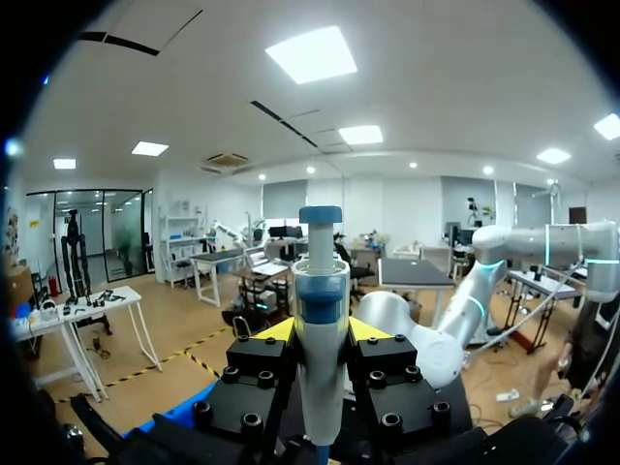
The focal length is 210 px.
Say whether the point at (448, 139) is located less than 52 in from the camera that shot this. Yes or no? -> No.
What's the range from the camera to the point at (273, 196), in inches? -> 238.1 in.
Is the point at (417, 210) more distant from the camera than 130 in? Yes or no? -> Yes.
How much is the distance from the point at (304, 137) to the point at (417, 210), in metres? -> 3.360 m.
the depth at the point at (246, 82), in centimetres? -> 144.5 cm.
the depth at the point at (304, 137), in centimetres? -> 295.1 cm.
